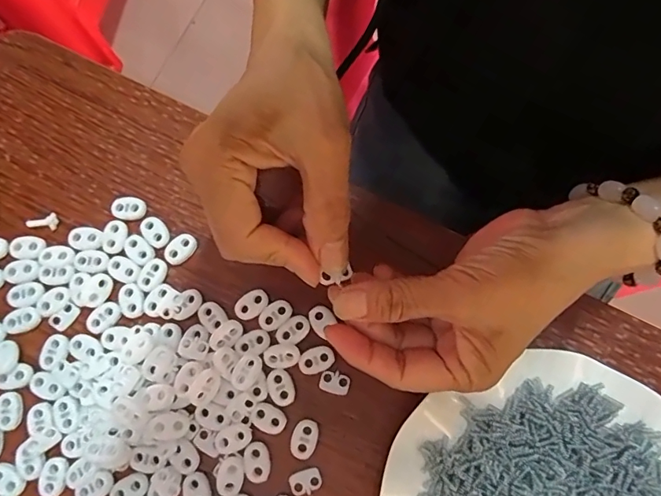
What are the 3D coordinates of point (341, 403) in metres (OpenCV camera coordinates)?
(0.007, 0.098, 0.296)

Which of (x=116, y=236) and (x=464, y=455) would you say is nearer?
(x=464, y=455)

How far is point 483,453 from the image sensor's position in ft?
0.890

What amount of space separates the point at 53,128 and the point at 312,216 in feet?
0.818

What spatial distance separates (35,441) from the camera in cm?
29.3

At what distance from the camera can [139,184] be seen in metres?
0.338

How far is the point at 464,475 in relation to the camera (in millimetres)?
268

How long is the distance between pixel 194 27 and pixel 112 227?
780mm

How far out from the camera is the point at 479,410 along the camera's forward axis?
280mm

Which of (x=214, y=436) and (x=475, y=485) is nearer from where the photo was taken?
(x=475, y=485)

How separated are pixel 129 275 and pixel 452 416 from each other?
224mm

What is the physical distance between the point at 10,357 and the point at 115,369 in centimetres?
6.7

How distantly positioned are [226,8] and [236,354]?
2.902 feet

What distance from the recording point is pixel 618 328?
0.984 ft

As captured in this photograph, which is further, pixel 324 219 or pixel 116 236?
pixel 116 236

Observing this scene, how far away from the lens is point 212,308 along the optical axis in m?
0.310

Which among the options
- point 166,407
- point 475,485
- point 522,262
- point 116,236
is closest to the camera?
point 522,262

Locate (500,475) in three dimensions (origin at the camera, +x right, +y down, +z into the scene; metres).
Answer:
(0.098, 0.131, 0.267)

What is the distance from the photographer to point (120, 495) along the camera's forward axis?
28.8 centimetres

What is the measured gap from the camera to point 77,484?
28.9 cm

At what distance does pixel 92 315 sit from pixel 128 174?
0.101 metres

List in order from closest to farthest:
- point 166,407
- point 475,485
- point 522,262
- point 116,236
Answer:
point 522,262
point 475,485
point 166,407
point 116,236

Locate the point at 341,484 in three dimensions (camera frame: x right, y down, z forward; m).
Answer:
(0.007, 0.144, 0.287)
